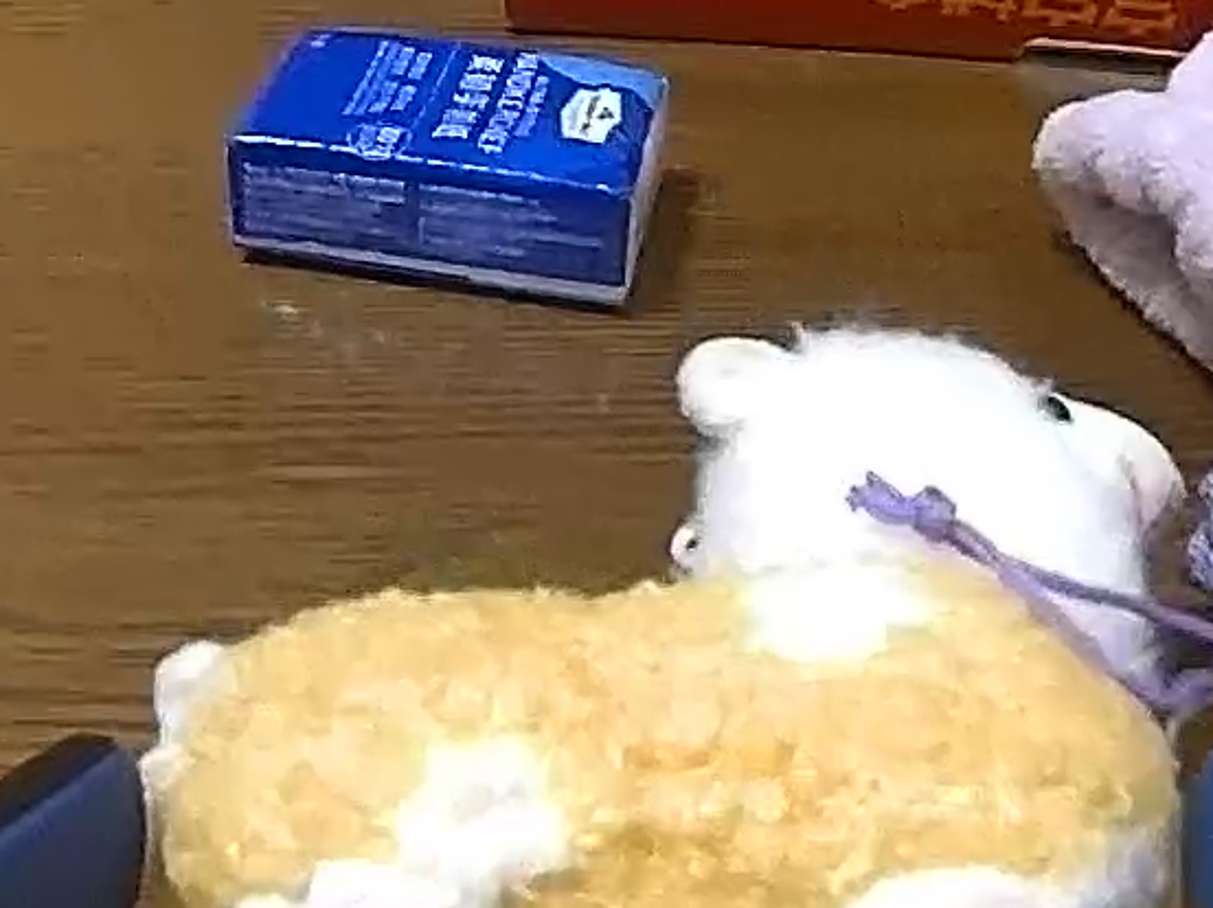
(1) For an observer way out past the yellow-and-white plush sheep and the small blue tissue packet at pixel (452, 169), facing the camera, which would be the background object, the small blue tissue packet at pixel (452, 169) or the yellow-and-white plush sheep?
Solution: the yellow-and-white plush sheep
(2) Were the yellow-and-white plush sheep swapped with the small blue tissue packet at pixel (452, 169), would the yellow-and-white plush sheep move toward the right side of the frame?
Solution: no
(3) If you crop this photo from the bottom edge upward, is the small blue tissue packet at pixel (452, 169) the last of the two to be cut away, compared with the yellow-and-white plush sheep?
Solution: yes
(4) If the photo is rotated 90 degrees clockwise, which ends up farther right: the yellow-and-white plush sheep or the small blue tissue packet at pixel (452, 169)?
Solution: the small blue tissue packet
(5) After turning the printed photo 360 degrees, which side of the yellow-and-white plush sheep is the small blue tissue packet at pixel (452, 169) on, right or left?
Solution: left
